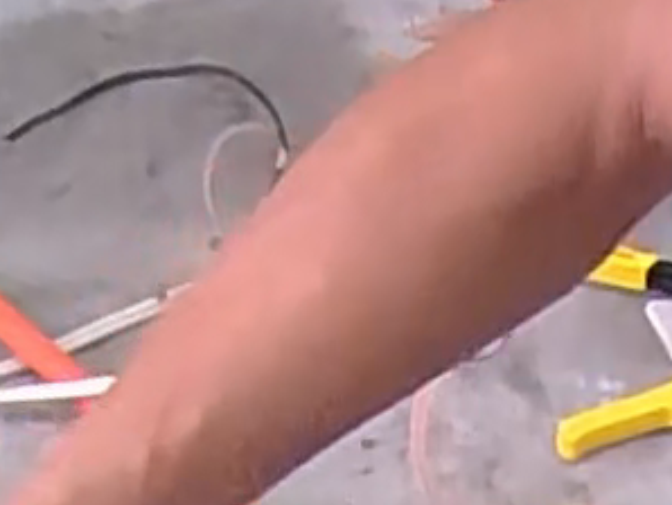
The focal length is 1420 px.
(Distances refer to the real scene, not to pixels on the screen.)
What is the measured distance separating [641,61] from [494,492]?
0.510m

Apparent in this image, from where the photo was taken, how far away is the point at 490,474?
33.64 inches

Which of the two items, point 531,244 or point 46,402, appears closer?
point 531,244

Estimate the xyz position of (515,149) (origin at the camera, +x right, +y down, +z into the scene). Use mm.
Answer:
(46, -26, 375)

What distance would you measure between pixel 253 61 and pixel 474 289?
939 mm

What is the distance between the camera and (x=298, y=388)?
0.388 metres

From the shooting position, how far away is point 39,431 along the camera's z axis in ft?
2.802

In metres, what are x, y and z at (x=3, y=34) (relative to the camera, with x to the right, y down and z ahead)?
(-0.322, -0.210, 1.375)

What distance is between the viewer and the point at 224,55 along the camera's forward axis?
4.256 feet

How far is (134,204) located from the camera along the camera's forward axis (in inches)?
43.36

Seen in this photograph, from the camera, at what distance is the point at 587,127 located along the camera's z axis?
0.373 m

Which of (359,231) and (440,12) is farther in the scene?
(440,12)

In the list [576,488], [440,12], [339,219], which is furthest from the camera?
[440,12]

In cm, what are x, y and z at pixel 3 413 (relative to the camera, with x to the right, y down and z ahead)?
(-20.3, 9.8, 85.1)

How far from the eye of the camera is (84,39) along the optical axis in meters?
1.332

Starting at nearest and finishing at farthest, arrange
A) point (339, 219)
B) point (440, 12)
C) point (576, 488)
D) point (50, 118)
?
point (339, 219)
point (576, 488)
point (50, 118)
point (440, 12)

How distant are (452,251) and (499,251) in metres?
0.014

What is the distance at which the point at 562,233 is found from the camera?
15.42 inches

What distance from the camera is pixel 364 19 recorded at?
1487mm

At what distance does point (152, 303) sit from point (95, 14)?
1.748ft

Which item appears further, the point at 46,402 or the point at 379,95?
the point at 46,402

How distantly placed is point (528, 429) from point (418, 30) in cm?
61.9
